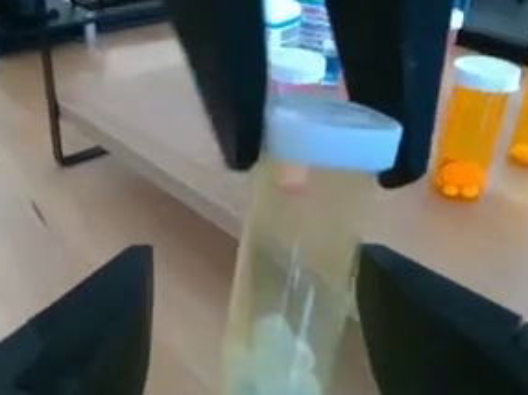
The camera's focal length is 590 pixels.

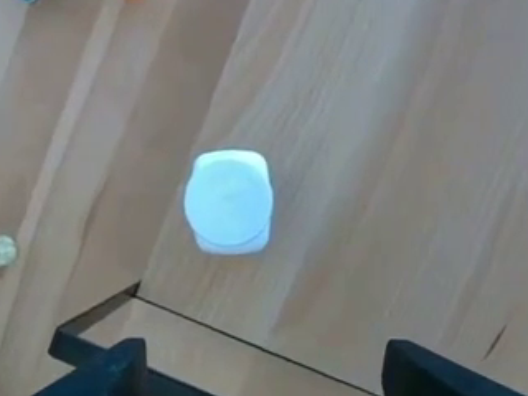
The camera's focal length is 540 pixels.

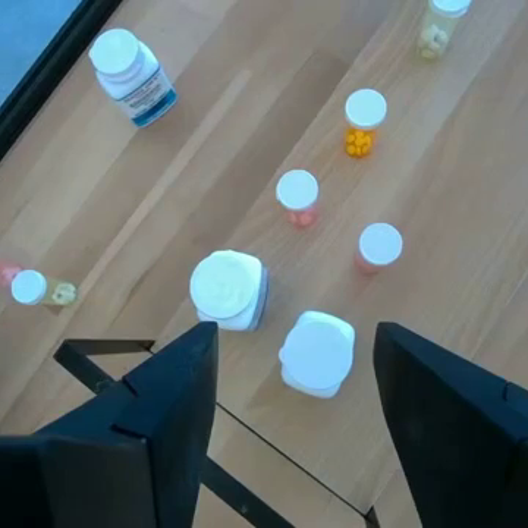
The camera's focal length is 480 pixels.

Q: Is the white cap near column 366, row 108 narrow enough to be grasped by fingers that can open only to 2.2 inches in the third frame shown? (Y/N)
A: Y
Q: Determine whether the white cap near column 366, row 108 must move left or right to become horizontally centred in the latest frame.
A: Left
